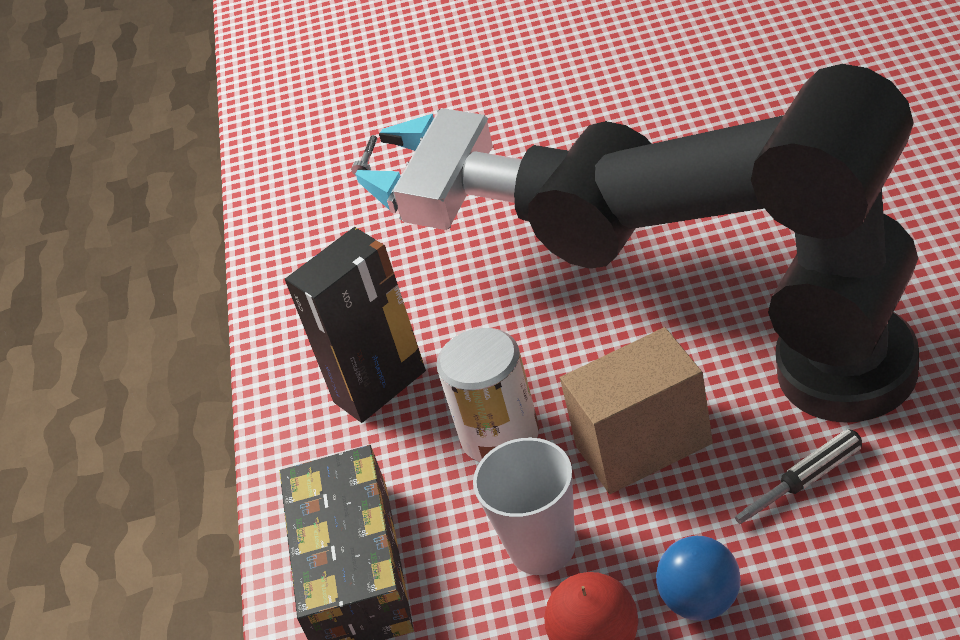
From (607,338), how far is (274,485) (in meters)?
0.347

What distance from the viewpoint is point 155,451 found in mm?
2739

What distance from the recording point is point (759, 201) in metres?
1.199

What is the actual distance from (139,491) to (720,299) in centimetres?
150.8

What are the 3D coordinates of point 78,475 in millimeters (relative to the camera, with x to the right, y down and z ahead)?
(-727, 282, 2735)

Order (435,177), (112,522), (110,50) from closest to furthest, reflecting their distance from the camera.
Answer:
(435,177), (112,522), (110,50)

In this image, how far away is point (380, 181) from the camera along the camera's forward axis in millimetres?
1463

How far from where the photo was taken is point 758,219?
1.535 meters

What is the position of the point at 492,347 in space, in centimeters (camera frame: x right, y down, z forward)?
(1.1, 2.4, 132.5)

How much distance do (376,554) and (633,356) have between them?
277 millimetres

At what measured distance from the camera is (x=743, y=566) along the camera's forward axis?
1245mm

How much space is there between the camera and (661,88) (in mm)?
1719

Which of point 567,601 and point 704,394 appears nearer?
point 567,601

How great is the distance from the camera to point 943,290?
1.416 metres

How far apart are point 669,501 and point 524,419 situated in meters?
0.148

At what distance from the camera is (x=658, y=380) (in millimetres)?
1278
